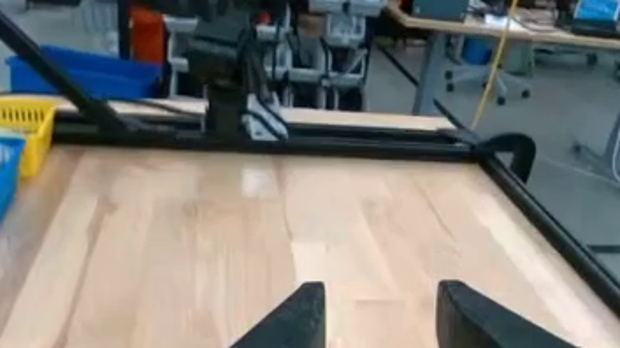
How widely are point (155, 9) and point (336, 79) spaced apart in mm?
2000

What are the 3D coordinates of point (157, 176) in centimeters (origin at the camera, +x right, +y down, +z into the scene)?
(-17.9, 0.4, 67.5)

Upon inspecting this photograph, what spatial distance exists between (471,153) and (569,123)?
3331 millimetres

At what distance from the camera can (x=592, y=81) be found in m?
4.88

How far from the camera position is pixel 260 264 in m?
0.54

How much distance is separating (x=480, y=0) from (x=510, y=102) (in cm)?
151.8

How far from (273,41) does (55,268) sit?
1977mm

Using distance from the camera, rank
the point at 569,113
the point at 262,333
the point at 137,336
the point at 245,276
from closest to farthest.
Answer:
the point at 262,333
the point at 137,336
the point at 245,276
the point at 569,113

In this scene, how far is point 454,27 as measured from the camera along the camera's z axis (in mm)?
2228

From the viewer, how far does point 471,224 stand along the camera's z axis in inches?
26.04

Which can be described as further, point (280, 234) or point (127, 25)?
point (127, 25)

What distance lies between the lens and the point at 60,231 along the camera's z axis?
0.55 metres

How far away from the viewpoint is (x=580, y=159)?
3.23 metres

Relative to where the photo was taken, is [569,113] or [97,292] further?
[569,113]

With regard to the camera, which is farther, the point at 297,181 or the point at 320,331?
the point at 297,181

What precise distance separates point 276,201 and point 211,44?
208mm

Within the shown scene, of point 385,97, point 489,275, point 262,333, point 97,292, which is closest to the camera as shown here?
point 262,333

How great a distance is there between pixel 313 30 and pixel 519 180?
67.72 inches

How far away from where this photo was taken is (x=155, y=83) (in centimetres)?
235.7

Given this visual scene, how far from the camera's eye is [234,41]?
697mm

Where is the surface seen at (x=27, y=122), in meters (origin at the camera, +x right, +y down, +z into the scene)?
(-0.337, -0.061, 0.691)

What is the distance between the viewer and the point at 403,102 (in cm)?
323.3

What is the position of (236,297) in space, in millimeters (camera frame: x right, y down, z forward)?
(-64, 108, 491)
